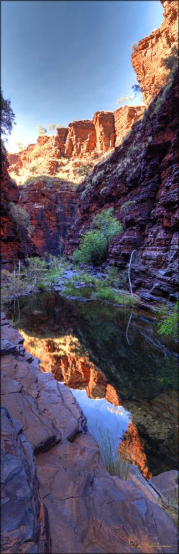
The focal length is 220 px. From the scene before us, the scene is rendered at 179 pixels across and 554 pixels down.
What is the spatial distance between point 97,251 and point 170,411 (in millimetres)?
20233

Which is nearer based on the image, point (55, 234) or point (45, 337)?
point (45, 337)

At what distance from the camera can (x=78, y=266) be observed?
26.3 metres

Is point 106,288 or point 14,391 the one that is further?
point 106,288

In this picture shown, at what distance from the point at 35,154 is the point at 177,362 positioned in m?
55.3

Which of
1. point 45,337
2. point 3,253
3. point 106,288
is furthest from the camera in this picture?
point 106,288

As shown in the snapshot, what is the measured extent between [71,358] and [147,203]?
14.1 meters

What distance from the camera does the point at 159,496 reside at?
8.94 ft

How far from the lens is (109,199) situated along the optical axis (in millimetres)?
27375

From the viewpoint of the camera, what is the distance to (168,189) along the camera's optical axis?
48.1 feet

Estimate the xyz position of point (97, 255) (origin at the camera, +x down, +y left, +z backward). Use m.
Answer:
(-2.38, -0.91, -24.30)

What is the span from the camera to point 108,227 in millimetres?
23578

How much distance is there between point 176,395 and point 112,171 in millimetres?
27572

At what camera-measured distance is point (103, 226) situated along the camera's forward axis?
24.5 m

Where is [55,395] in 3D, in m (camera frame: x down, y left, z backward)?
(2.32, 0.66, -4.36)

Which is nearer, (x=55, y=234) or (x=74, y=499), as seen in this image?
(x=74, y=499)

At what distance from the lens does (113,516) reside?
80.6 inches

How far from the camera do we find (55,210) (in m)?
39.8

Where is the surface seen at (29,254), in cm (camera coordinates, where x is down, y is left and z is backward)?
(-204, 545, -2030)

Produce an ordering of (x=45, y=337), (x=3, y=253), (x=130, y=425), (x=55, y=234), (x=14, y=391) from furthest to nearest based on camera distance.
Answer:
(x=55, y=234) → (x=3, y=253) → (x=45, y=337) → (x=130, y=425) → (x=14, y=391)

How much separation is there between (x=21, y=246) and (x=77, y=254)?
969cm

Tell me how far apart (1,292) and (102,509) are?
236 centimetres

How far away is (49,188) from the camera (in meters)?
40.6
